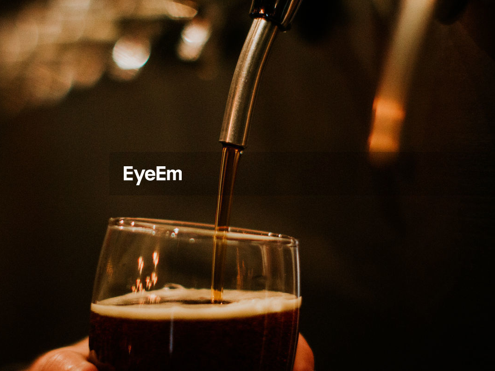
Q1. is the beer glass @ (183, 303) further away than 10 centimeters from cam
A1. yes

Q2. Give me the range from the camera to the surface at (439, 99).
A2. The surface at (439, 99) sits about 31.5 centimeters away.

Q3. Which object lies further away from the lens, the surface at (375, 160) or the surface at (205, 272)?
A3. The surface at (375, 160) is the more distant one.

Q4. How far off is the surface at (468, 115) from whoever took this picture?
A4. 30.8 centimeters, roughly.

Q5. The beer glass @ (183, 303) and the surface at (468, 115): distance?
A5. I get 18.9 centimeters.

